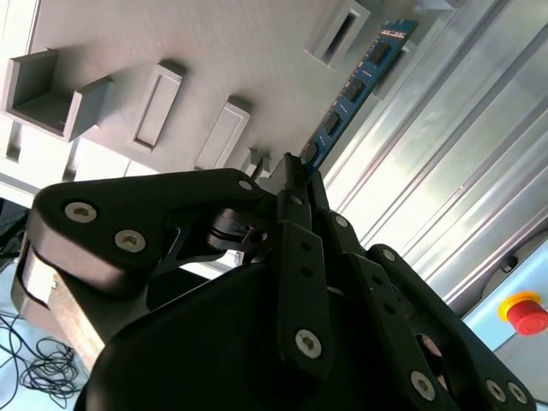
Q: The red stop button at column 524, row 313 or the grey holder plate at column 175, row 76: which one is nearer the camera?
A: The grey holder plate
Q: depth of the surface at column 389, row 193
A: 27.3 cm
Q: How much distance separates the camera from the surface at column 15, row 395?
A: 152.7 cm
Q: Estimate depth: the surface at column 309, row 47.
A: 21.0 cm
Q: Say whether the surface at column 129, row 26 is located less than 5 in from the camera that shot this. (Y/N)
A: N
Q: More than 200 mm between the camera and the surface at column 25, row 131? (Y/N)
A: Y
